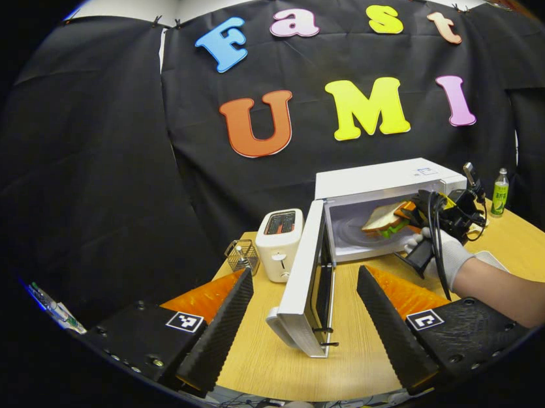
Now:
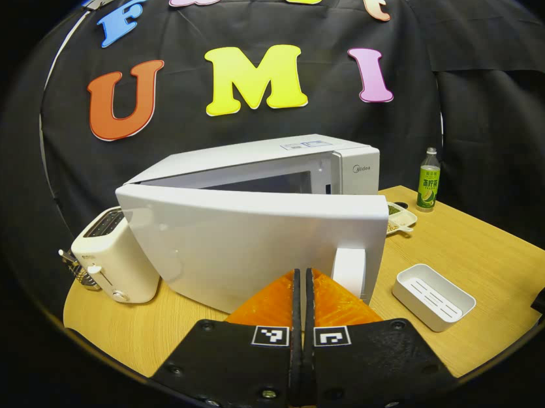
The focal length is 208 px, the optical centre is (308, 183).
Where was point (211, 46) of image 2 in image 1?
[327, 79]
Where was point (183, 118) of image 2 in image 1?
[315, 141]
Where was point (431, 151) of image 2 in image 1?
[502, 171]
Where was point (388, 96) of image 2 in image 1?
[471, 120]
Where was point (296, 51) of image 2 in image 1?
[396, 82]
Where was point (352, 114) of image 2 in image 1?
[444, 136]
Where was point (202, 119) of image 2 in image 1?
[331, 142]
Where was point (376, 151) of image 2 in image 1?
[465, 179]
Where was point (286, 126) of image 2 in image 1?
[395, 149]
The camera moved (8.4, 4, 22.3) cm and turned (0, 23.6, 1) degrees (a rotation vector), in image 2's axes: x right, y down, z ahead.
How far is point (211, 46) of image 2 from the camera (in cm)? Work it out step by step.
Same point in image 1: (327, 79)
Lens distortion: too large to triangulate
Depth by eye ~ 48.0 cm
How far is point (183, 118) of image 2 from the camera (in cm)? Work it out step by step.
Same point in image 1: (315, 141)
Lens distortion: too large to triangulate
Depth by eye ~ 51.6 cm
